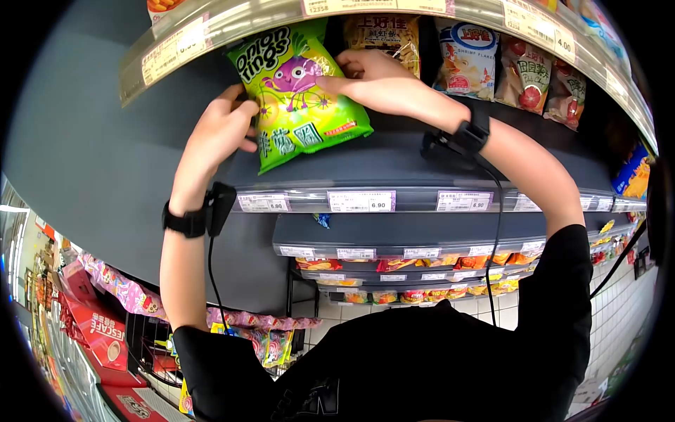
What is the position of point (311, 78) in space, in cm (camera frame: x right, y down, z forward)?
(-2.6, -15.5, 22.3)

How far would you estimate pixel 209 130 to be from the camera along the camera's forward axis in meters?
0.183

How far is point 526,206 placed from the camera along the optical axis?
26.8cm

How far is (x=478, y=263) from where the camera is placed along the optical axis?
647 mm

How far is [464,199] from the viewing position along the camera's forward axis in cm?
28.8

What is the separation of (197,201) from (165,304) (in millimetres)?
167

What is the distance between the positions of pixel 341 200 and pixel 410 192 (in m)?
0.104

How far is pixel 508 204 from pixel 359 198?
262 millimetres

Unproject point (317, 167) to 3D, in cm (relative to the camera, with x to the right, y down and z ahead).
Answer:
(-2.4, -6.4, 32.2)

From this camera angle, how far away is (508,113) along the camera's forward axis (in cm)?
38.5

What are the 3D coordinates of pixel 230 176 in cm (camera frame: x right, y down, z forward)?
(-19.0, -6.4, 36.8)

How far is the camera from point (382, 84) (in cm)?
17.9

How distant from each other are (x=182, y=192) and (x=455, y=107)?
0.282 metres

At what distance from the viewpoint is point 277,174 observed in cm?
33.5

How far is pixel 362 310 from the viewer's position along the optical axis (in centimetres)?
138.1

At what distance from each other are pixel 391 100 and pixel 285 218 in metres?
0.468

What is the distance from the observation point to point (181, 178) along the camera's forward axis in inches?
7.17
